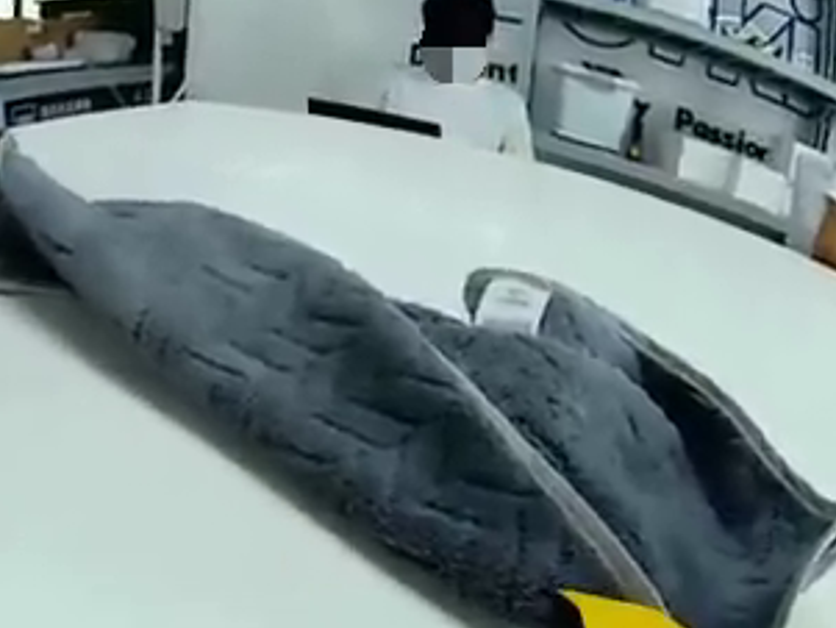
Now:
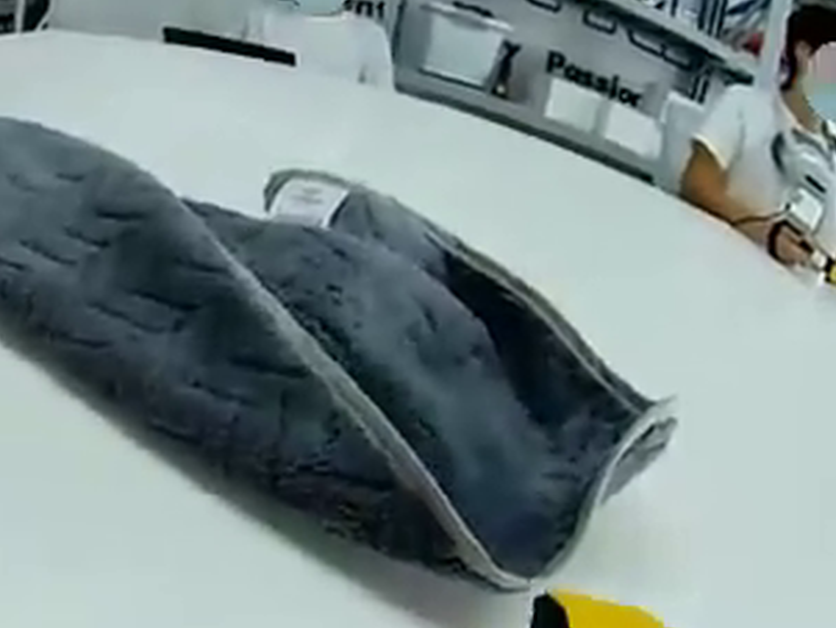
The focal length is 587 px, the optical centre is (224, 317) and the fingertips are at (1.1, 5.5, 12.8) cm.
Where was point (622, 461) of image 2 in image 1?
[814, 568]
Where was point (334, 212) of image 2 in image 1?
[541, 317]
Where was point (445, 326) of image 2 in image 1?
[645, 432]
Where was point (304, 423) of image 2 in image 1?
[541, 546]
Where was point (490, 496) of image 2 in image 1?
[691, 603]
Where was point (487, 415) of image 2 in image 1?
[682, 520]
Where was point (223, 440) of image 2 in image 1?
[460, 564]
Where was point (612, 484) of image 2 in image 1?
[802, 592]
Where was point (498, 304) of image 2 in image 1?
[688, 405]
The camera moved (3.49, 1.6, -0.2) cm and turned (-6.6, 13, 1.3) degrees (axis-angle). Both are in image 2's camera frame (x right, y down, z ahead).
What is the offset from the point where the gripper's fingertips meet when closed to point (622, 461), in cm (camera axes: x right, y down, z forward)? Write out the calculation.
In image 1: (814, 568)
Lens distortion: too large to triangulate
Depth ≈ 15.4 cm
Right of the camera ≈ 12.9 cm
Down from the camera ≈ 4.6 cm
Offset = (right, down, depth) - fingertips = (12.9, 4.6, 15.4) - (1.1, 5.5, 12.8) = (11.8, -0.9, 2.6) cm
Between the fingers? no
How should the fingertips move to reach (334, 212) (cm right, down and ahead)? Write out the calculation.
In image 1: (541, 317)
Lens distortion: too large to triangulate
Depth ≈ 26.0 cm
Right of the camera ≈ 5.0 cm
Down from the camera ≈ -4.8 cm
Offset = (right, down, depth) - fingertips = (5.0, -4.8, 26.0) - (1.1, 5.5, 12.8) = (3.9, -10.3, 13.2) cm
Between the fingers? no
